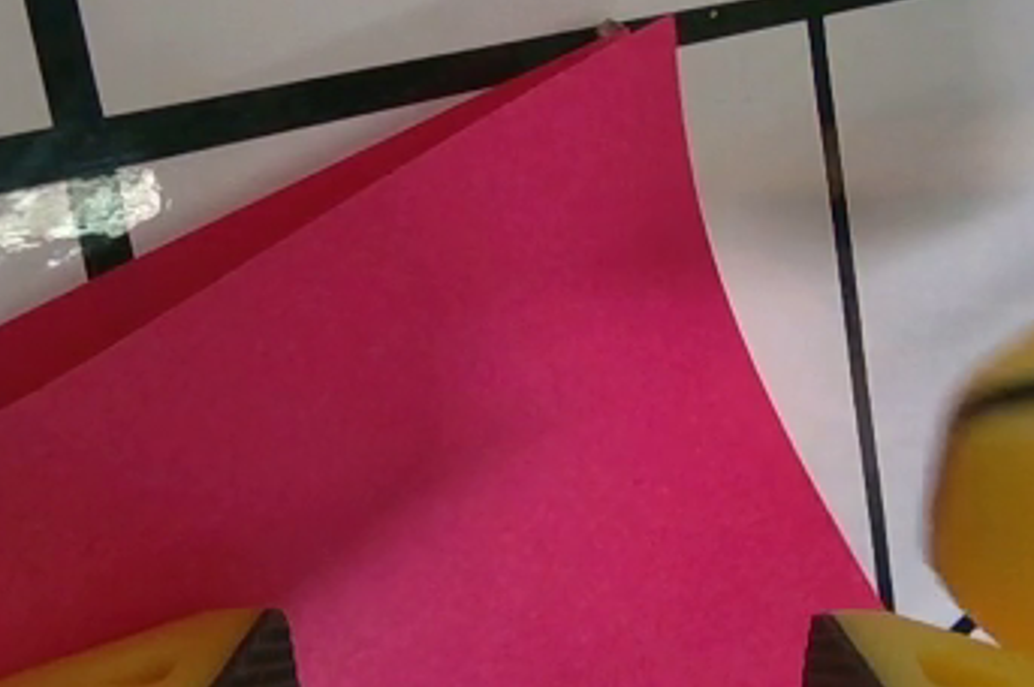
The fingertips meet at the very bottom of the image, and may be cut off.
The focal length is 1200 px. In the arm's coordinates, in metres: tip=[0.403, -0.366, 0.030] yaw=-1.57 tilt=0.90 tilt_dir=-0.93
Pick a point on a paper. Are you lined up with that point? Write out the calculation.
Paper: pixel (450, 528)
Going straight down, the gripper lands at: (404, 615)
Offset right in the picture ≈ 0.005 m
Offset up in the picture ≈ 0.007 m
Picture right, in the arm's axes = (cos(yaw), sin(yaw)) = (cos(-1.57), sin(-1.57)) = (0.001, -1.000)
Picture up, in the arm's axes = (-sin(yaw), cos(yaw)) = (1.000, 0.001)
Move = offset right × picture right + offset up × picture up = 0.005 × (0.001, -1.000) + 0.007 × (1.000, 0.001) = (0.007, -0.005) m
Goal = tip + move = (0.403, -0.366) + (0.007, -0.005) = (0.410, -0.371) m
Distance to move = √(0.007² + (-0.005)²) = 0.009 m
Lined up (within 0.02 m)? 0.009 < 0.02, so yes
